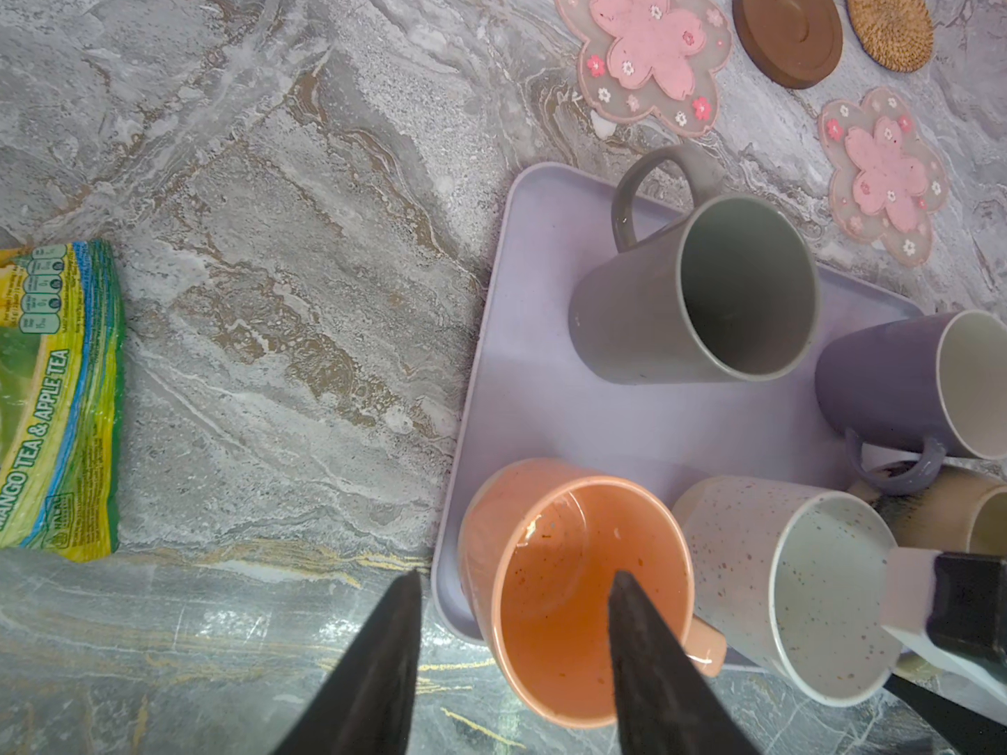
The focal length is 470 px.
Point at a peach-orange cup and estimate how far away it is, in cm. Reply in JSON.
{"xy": [560, 524], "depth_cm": 27.1}
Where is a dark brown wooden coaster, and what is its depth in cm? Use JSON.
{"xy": [787, 22], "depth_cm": 39.7}
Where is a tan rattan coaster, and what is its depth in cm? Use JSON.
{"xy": [885, 2], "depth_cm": 44.6}
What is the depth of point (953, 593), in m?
0.158
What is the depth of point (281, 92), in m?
0.272
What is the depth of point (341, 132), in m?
0.279
